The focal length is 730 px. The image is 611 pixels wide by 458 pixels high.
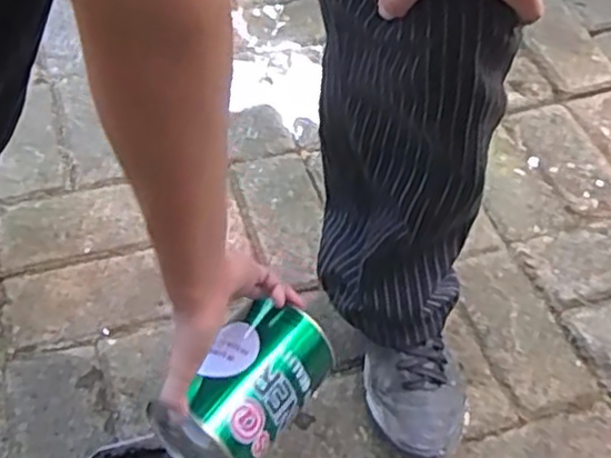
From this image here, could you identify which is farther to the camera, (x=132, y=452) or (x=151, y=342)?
(x=151, y=342)

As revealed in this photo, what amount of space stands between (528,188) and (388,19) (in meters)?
0.60

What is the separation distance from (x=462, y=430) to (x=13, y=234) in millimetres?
572

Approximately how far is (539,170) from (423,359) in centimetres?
40.8

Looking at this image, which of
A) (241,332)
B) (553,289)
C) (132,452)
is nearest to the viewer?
(241,332)

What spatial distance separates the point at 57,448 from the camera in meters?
0.75

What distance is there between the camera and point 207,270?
501 millimetres

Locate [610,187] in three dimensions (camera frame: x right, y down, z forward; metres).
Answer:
(0.411, -0.060, 1.073)

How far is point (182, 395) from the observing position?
55.2cm

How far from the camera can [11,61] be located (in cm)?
63.0

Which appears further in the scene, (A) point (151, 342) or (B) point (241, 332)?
(A) point (151, 342)

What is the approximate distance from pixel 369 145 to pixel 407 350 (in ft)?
0.83

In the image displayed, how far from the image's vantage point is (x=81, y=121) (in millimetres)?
1011

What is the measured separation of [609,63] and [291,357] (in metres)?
0.84

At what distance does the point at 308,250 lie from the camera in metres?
0.94

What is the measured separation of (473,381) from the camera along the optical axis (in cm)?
86.9

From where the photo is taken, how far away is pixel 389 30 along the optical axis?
518 mm

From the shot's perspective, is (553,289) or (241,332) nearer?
(241,332)

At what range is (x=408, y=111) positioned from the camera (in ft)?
1.89

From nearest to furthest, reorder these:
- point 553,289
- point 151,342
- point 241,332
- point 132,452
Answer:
point 241,332
point 132,452
point 151,342
point 553,289

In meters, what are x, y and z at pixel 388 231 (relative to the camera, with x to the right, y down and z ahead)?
(0.074, 0.001, 0.703)

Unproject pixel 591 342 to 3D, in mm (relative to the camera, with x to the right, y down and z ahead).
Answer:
(325, 130, 915)

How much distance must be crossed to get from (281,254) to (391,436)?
0.26 m
